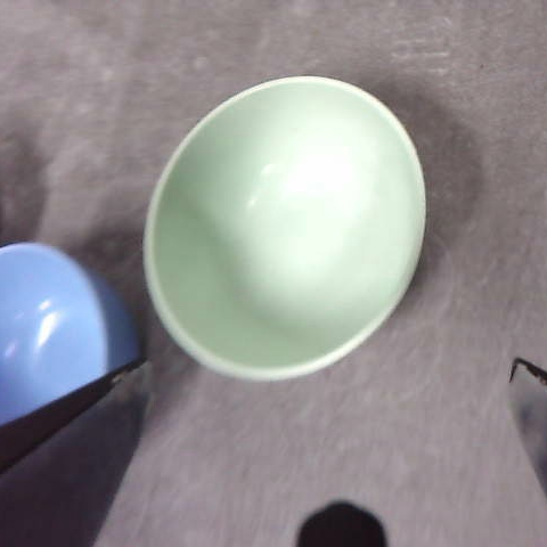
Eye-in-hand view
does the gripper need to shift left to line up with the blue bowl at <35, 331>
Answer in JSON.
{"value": true}
